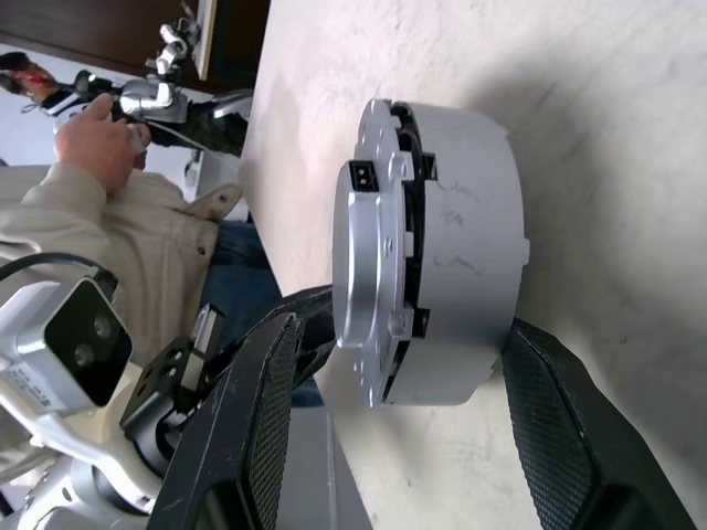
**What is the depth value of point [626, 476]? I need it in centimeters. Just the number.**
6

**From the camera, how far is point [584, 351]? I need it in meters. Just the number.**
0.10

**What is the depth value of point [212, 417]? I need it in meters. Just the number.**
0.07

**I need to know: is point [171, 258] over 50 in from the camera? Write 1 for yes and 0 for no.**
0

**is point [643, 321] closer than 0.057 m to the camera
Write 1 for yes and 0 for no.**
0

